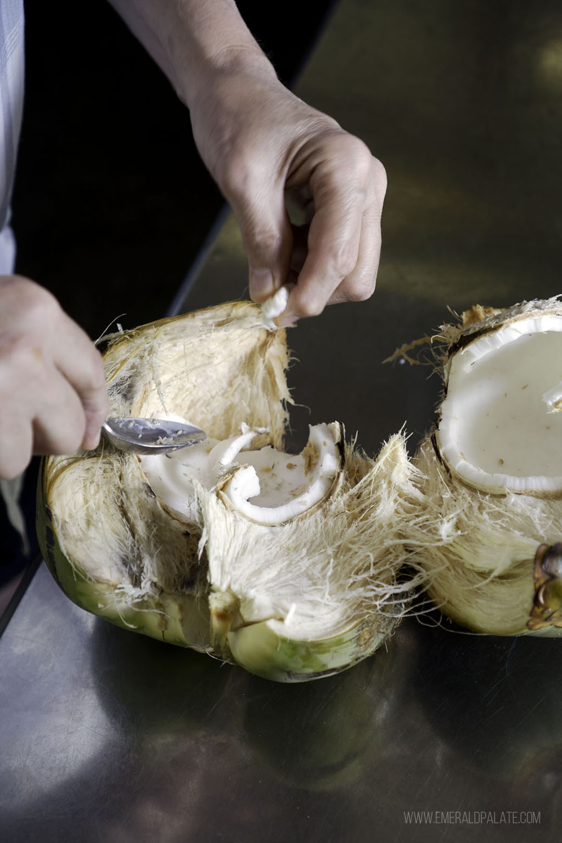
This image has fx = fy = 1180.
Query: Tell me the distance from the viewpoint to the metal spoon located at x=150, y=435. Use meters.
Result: I'd estimate 0.612m.
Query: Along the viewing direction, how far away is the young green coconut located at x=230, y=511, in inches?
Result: It's about 23.5in away.
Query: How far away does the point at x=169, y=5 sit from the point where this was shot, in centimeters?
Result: Roughly 67.4cm.
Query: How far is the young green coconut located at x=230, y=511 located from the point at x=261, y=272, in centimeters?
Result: Around 12.6cm.
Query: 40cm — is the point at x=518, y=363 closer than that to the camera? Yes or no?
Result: No
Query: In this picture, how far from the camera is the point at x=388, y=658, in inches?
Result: 25.5in, roughly.
